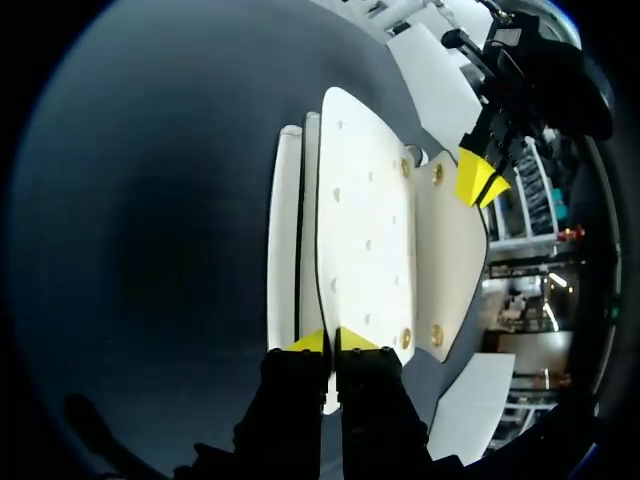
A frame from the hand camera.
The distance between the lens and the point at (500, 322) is 259 centimetres.
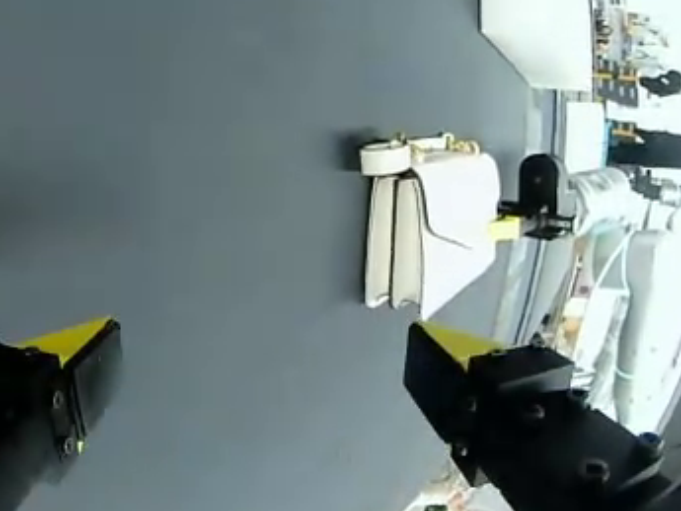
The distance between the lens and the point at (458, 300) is 64 centimetres.
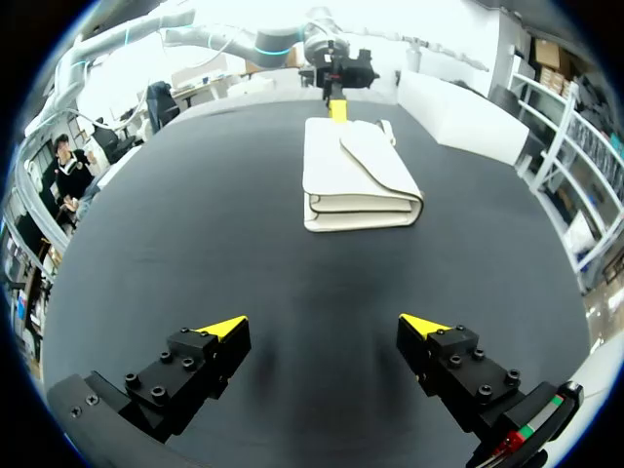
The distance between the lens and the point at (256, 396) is 13 centimetres.
